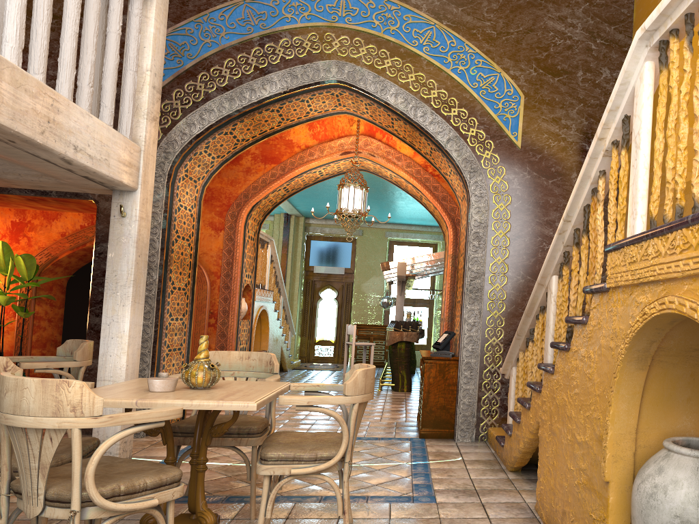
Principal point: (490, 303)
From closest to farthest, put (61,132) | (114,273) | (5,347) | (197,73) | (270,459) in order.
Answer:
(270,459)
(61,132)
(114,273)
(197,73)
(5,347)

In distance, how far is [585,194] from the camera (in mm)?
4049

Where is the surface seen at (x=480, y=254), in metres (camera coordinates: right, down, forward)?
(-0.12, -0.62, 7.31)

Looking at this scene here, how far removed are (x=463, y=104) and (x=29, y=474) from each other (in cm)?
609

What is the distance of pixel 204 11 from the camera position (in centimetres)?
698

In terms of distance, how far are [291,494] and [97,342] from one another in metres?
3.67

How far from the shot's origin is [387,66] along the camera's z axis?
7.30 meters

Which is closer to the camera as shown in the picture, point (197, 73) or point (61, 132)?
point (61, 132)

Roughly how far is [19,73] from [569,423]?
394 cm

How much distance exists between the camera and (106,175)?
435cm

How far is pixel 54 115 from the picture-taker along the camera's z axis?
3.68 m

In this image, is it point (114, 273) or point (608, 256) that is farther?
point (114, 273)

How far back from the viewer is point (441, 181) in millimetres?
10576

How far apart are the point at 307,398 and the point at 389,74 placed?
5135mm

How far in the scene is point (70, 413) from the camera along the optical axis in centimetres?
255

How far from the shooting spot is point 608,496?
10.3 ft

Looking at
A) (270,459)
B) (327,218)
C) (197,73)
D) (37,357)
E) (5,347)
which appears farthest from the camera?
(327,218)

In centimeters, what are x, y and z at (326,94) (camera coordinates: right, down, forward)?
(-215, -270, 749)

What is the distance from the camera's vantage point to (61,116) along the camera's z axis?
147 inches

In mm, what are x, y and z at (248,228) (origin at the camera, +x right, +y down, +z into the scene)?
(-4337, -1351, 10411)

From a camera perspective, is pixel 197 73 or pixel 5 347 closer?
pixel 197 73

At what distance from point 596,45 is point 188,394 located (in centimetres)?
663

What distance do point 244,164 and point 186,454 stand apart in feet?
23.5
